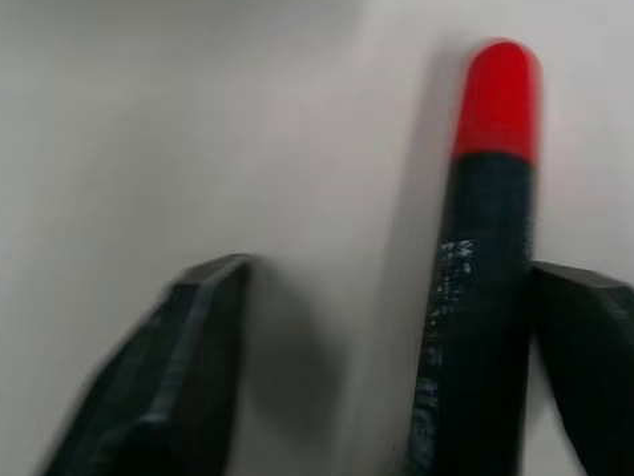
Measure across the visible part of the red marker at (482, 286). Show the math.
Physical size ~ 1.6 cm
Edge pixels: (433, 279), (527, 293)
Size in the image = sqrt((527 - 433)**2 + (293 - 279)**2) = 95 px
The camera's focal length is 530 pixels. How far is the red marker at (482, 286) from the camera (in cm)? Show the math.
Distance = focal length * physical size / size in the image = 530 * 1.6 / 95 = 8.9 cm
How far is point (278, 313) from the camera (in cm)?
10.2
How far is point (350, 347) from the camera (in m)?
0.100
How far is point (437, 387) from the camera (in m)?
0.084
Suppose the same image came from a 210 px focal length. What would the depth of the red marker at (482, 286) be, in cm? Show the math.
Distance = focal length * physical size / size in the image = 210 * 1.6 / 95 = 3.5 cm
